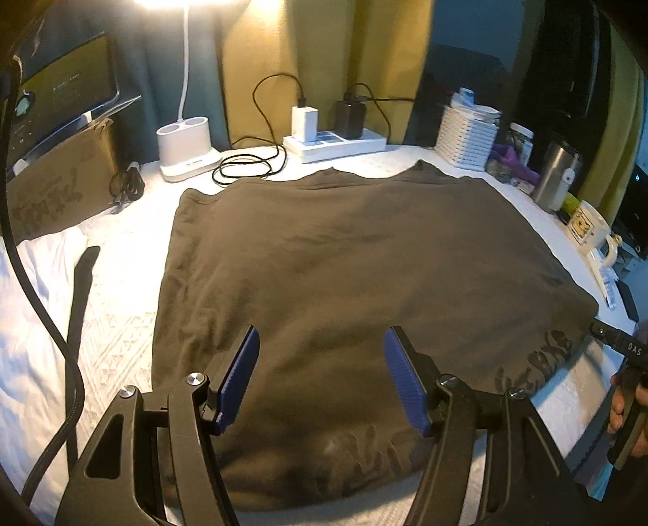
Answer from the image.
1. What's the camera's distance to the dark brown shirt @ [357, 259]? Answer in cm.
Around 23.1 cm.
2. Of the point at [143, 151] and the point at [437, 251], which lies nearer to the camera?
The point at [437, 251].
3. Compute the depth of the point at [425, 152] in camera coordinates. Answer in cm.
Around 46.5 cm.
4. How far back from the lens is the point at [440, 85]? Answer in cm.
Around 35.1 cm.
